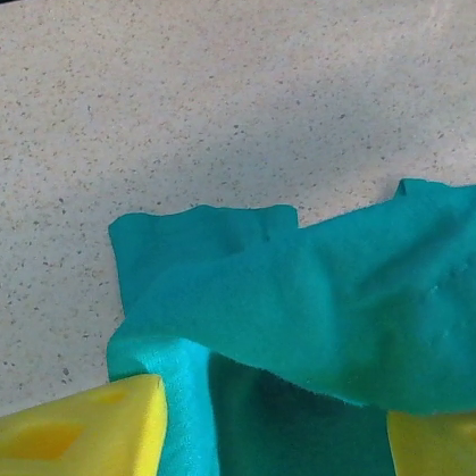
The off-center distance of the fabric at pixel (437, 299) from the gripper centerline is one inch to the right.
